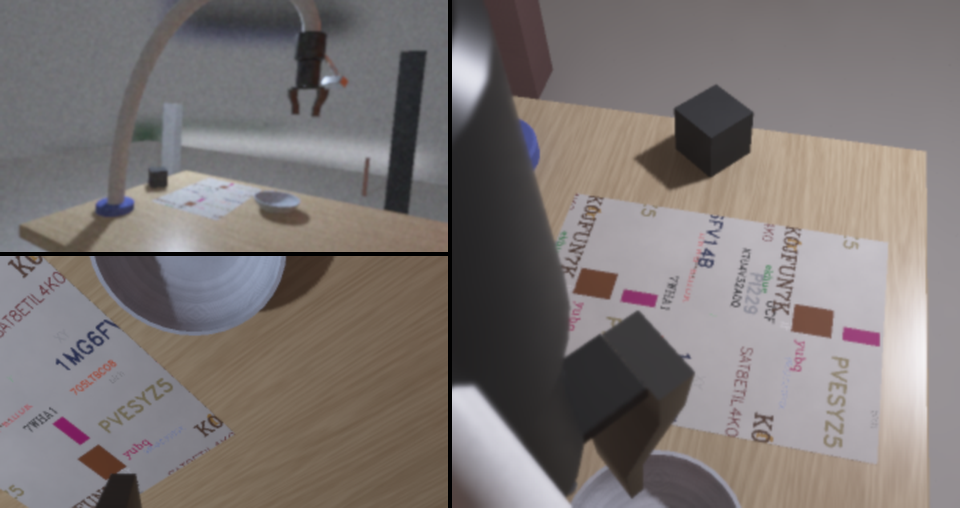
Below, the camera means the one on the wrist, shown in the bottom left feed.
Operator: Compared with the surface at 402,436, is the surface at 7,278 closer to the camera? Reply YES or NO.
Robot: YES
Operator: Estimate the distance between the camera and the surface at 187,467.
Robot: Around 467 mm.
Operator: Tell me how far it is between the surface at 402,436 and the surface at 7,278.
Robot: approx 335 mm
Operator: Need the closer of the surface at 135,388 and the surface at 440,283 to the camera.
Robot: The surface at 440,283, by the look of it.
